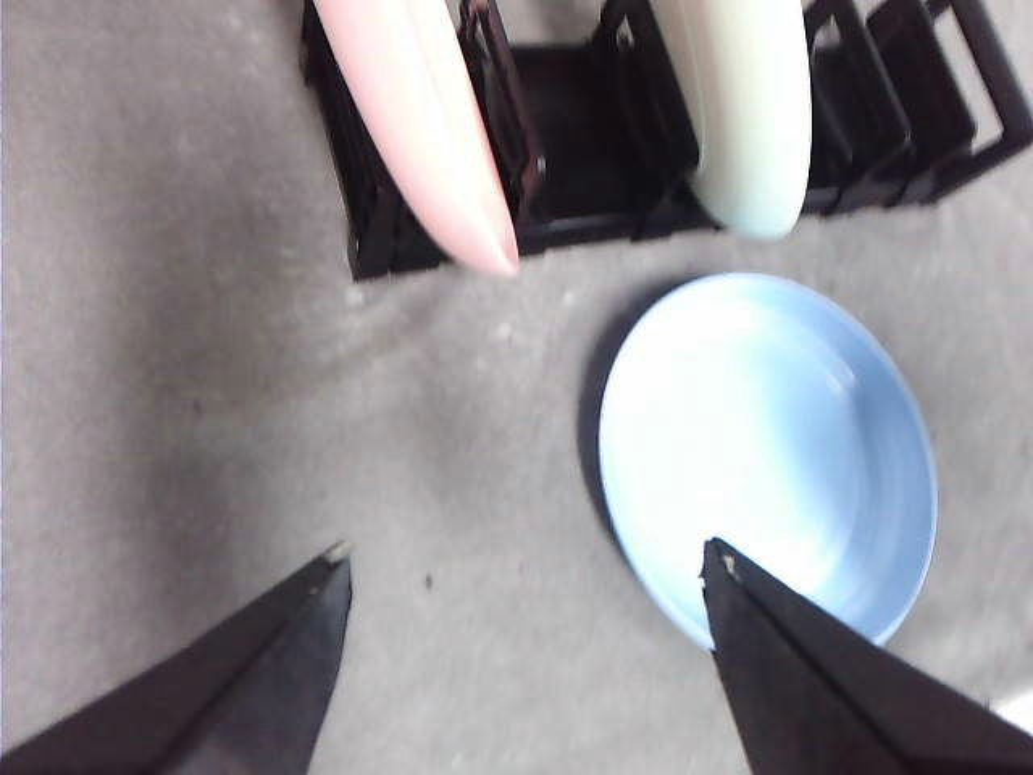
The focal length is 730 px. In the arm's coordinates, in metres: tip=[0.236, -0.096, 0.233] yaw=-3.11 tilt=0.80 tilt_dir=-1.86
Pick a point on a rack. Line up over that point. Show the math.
Rack: pixel (565, 113)
Where the gripper would land: (377, 643)
Gap right in the picture ≈ 0.080 m
Gap up in the picture ≈ 0.280 m
Picture right, in the arm's axes = (cos(yaw), sin(yaw)) = (cos(-3.11), sin(-3.11)) = (-1.000, -0.032)
Picture up, in the arm's axes = (-sin(yaw), cos(yaw)) = (0.032, -1.000)
Move = gap right · picture right + gap up · picture up = 0.080 · (-1.000, -0.032) + 0.280 · (0.032, -1.000) = (-0.071, -0.283) m
Target = tip + move = (0.236, -0.096) + (-0.071, -0.283) = (0.165, -0.379) m
Length of the move = √((-0.071)² + (-0.283)²) = 0.292 m
Lined up before moving (within 0.02 m)? 0.292 ≥ 0.02, so no
